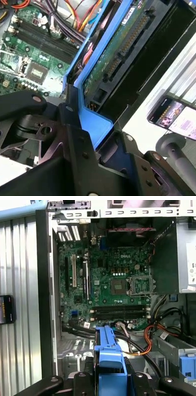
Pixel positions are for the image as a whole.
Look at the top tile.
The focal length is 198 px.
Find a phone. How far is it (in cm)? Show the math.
Location: (181, 116)
Edge pixels: (175, 133), (187, 104)
Size in the image = sqrt((187 - 175)^2 + (133 - 104)^2) = 31 px
Real size ≈ 8.1 cm
Depth = focal length * real size / size in the image = 198 * 8.1 / 31 = 51.7 cm
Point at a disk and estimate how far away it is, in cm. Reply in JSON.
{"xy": [114, 54], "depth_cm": 12.8}
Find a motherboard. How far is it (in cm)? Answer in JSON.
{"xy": [29, 64], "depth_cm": 42.2}
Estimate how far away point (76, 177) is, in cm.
6.9
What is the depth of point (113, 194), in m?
0.08
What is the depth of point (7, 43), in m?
0.40
